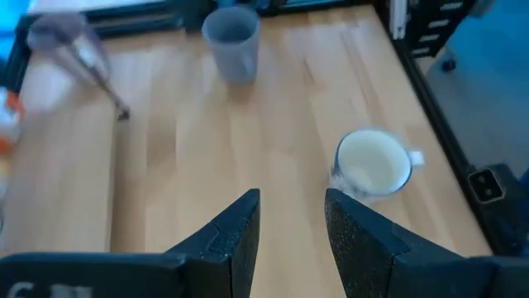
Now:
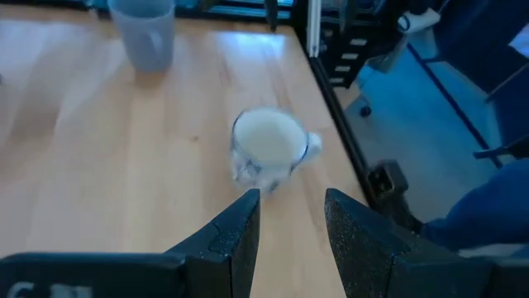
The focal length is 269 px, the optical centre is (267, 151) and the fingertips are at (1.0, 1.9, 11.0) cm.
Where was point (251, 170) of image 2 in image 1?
[357, 194]
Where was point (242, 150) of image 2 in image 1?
[349, 178]
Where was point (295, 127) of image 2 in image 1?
[396, 148]
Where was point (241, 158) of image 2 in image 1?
[347, 184]
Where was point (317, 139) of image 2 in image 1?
[419, 155]
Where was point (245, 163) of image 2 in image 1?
[351, 188]
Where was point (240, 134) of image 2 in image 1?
[344, 160]
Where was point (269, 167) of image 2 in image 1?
[374, 193]
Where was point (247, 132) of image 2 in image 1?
[350, 156]
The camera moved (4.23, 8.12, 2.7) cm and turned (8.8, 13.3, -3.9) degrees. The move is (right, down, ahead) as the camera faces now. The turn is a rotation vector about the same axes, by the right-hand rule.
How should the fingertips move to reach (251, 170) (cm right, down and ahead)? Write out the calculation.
Same point in image 1: (357, 194)
Lens distortion: small
Without the rotation = (357, 194) rotated by (-8.8, -13.3, 3.9) degrees = (289, 239)
Parallax in y = 239 - 170 = 69 px
Pixels from centre = 239 - 151 = 88 px
Depth = (focal length × move down - pixels from centre × move ahead) / parallax = (269 × 8.12 - 88 × 2.7) / 69 = (2184.28 - 237.6) / 69 = 1946.68 / 69 = 28.2 cm
Right of the camera = (x - centre x) × depth / focal length = (251 - 267) × 28.2 / 269 = -1.7 cm
Down from the camera = (y - centre y) × depth / focal length = (170 - 151) × 28.2 / 269 = 2.0 cm
From the fingertips = (right, down, depth) - fingertips = (-1.7, 2.0, 28.2) - (1.0, 1.9, 11.0) = (-2.7, 0.1, 17.2) cm
Between the fingers? no
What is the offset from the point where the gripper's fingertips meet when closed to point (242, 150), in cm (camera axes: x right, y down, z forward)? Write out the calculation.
Same point in image 1: (349, 178)
Lens distortion: small
Without the rotation = (349, 178) rotated by (-8.8, -13.3, 3.9) degrees = (282, 222)
Parallax in y = 222 - 150 = 72 px
Pixels from centre = 222 - 151 = 71 px
Depth = (focal length × move down - pixels from centre × move ahead) / parallax = (269 × 8.12 - 71 × 2.7) / 72 = (2184.28 - 191.7) / 72 = 1992.58 / 72 = 27.7 cm
Right of the camera = (x - centre x) × depth / focal length = (242 - 267) × 27.7 / 269 = -2.6 cm
Down from the camera = (y - centre y) × depth / focal length = (150 - 151) × 27.7 / 269 = -0.1 cm
From the fingertips = (right, down, depth) - fingertips = (-2.6, -0.1, 27.7) - (1.0, 1.9, 11.0) = (-3.6, -2.0, 16.7) cm
Between the fingers? no
